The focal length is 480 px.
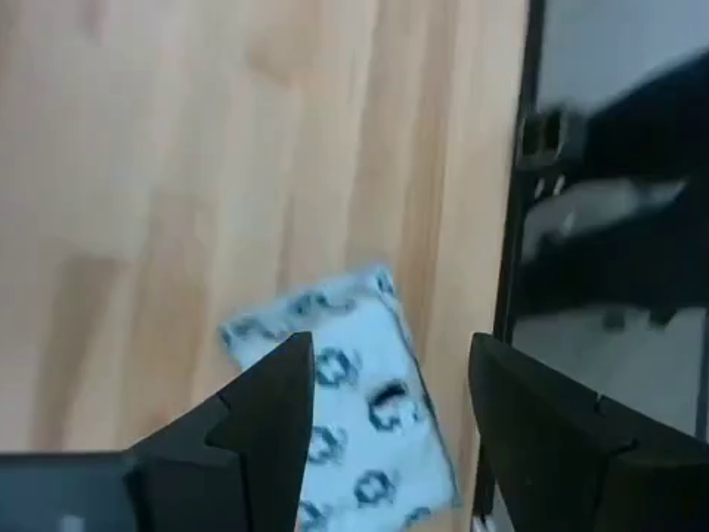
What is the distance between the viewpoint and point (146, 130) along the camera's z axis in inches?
13.25

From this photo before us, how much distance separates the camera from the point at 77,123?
317mm

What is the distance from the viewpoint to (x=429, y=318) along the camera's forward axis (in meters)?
0.429

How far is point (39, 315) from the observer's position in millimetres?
296

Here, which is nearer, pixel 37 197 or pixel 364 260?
pixel 37 197

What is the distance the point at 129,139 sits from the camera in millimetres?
330

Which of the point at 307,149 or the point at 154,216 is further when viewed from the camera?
the point at 307,149

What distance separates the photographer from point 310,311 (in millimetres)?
350

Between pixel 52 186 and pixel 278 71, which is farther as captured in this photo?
pixel 278 71

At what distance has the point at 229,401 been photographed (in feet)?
0.232

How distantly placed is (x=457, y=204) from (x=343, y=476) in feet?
0.857

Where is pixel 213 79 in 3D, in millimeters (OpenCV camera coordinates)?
(-107, -142, 362)

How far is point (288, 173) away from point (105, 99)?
13.7cm

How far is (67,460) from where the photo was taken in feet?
0.112

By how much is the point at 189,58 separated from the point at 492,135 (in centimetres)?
29.3

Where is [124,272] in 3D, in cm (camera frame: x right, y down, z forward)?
(-15.6, 0.5, 32.1)

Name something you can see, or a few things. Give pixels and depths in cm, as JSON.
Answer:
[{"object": "patterned packet", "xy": [341, 396], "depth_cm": 33.5}]

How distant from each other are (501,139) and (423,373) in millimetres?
250
